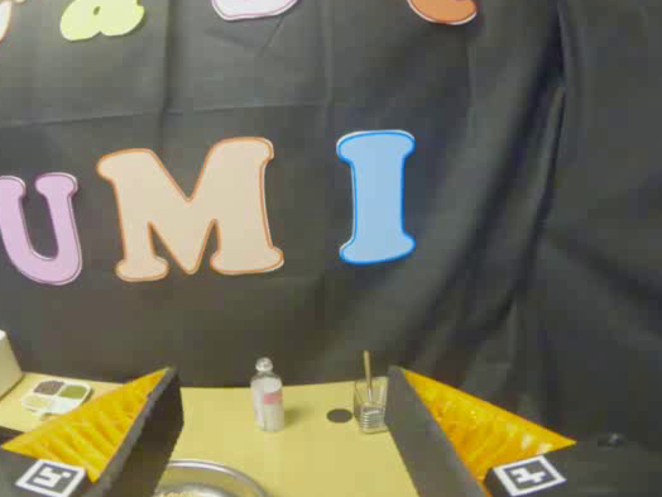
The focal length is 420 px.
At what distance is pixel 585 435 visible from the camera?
0.667 metres

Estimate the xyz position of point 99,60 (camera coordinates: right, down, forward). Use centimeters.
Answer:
(-48.7, -44.7, 66.9)

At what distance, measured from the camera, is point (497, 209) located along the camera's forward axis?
2.801 ft

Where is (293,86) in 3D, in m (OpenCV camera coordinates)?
(-0.068, -0.358, 0.733)

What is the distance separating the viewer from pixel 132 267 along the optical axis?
2.597 feet

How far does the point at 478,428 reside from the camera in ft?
0.382

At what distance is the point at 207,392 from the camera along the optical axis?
2.922 ft

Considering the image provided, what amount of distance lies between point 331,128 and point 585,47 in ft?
2.016

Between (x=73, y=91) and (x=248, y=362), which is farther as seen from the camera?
(x=248, y=362)

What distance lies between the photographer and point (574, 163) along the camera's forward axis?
0.756 meters

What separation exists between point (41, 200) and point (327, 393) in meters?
0.832

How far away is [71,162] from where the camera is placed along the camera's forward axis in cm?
71.8

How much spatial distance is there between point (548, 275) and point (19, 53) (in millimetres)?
1386

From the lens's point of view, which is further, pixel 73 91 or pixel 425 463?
pixel 73 91

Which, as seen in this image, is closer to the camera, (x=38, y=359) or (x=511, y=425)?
(x=511, y=425)

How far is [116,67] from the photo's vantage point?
679 mm

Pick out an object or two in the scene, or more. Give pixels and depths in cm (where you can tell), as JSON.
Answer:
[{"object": "small bottle", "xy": [269, 393], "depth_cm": 72.2}, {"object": "glass", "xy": [370, 402]}]

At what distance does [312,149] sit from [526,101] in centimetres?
48.4
